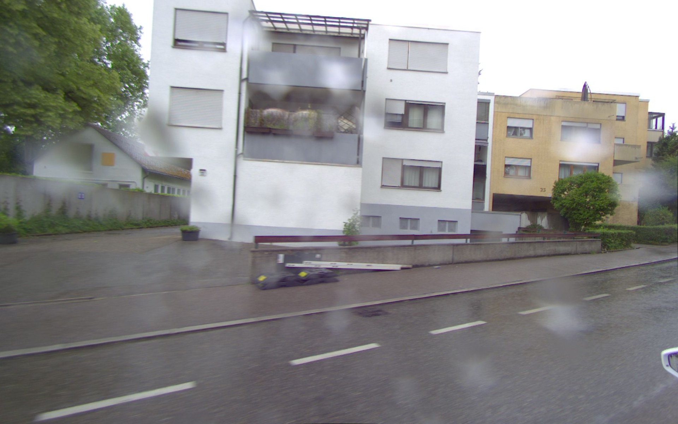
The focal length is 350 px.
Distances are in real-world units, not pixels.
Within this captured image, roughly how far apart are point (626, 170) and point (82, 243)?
36.7m

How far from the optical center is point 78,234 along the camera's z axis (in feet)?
45.1

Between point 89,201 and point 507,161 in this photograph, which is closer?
point 89,201

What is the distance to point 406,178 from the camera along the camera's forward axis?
17165mm

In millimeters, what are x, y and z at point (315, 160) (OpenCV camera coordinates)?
(-967, -1924, 12947)

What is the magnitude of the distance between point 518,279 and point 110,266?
9175mm

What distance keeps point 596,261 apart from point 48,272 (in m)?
14.6

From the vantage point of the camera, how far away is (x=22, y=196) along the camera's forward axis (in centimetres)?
1343

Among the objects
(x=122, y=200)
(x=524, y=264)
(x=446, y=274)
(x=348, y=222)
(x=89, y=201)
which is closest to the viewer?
(x=446, y=274)

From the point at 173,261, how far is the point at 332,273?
158 inches

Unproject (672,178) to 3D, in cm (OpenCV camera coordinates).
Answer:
(2296, -237, 2409)

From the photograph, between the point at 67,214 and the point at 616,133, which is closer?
the point at 67,214

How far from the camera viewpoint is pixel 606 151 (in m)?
25.4

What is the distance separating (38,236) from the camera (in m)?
12.7

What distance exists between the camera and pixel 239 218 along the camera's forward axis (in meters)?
12.9

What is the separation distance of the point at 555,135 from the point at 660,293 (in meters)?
21.6

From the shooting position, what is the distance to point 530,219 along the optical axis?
20.5m

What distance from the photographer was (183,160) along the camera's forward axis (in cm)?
1412

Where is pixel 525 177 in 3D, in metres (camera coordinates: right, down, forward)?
(13.30, -2.56, 25.11)

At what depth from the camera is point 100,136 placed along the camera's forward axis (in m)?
25.7

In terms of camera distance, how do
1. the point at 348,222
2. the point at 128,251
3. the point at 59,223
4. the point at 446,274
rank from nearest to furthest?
1. the point at 446,274
2. the point at 128,251
3. the point at 348,222
4. the point at 59,223

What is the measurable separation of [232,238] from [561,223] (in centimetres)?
1789
